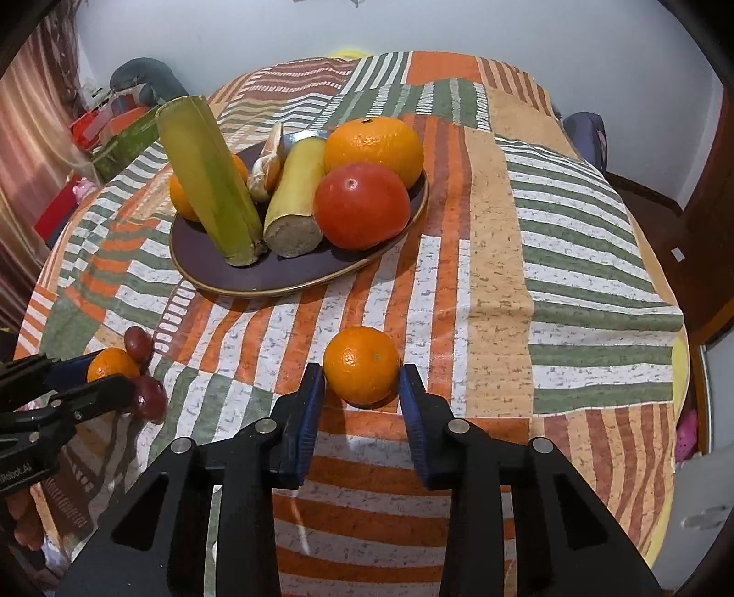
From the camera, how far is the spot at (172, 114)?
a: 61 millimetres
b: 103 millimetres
b
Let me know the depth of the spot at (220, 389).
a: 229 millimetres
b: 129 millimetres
b
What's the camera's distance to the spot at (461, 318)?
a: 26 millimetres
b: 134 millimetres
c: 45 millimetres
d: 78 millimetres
b
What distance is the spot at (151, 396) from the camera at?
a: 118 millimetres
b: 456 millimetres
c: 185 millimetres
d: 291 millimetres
a
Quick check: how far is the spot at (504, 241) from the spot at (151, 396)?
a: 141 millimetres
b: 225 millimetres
b
